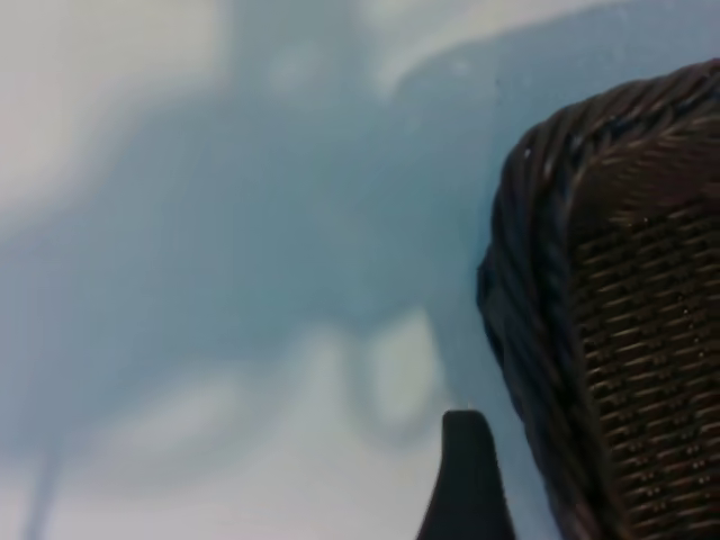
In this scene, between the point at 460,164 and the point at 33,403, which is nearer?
the point at 33,403

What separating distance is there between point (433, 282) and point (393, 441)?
71 mm

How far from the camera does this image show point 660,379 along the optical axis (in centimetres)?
27.6

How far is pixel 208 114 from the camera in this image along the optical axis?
0.824ft

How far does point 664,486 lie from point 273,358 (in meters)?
0.187

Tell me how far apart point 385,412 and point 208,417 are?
0.238 ft

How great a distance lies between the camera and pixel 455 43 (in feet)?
0.937

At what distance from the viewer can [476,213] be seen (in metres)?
0.274

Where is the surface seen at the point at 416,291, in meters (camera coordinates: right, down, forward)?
(0.022, 0.017, 0.261)

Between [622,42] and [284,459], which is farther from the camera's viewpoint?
[622,42]

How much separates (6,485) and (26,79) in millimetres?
156

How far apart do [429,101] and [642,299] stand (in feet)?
0.458

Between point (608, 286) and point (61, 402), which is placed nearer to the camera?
point (61, 402)

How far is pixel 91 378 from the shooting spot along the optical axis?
0.737 feet

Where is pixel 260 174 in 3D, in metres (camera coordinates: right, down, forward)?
(-0.046, -0.035, 0.253)

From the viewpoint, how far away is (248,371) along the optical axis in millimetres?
238

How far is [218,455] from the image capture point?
0.231 meters

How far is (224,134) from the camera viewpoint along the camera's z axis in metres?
0.252

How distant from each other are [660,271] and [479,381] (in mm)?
107

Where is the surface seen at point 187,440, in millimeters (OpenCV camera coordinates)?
(-71, 73, 229)

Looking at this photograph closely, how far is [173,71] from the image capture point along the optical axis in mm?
250
